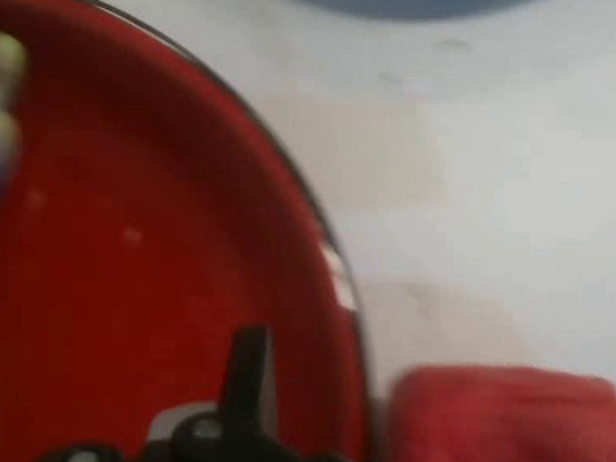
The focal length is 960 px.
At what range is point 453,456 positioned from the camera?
9.06 inches

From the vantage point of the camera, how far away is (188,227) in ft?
0.94

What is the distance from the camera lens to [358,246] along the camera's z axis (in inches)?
11.77

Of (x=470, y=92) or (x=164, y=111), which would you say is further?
(x=470, y=92)

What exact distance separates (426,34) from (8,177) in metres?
0.14

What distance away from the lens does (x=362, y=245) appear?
299 millimetres

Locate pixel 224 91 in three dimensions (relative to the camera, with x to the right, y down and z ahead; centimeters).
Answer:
(-2.4, -4.0, 27.0)

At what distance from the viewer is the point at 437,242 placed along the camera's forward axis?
30.3 cm

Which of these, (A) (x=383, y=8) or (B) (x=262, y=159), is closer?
(B) (x=262, y=159)

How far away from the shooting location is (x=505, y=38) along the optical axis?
12.63 inches

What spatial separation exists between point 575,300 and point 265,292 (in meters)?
0.10

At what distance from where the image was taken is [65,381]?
0.28 meters

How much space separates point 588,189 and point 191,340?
0.449ft

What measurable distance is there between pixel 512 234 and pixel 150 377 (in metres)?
0.12

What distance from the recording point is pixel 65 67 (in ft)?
0.91

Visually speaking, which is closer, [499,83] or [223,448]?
[223,448]

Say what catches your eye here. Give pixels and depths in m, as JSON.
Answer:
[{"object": "red plate", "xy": [113, 277], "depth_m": 0.284}, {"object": "chunk", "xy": [507, 432], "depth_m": 0.232}]

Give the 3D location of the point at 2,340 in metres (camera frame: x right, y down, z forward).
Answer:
(-0.087, 0.031, 0.277)
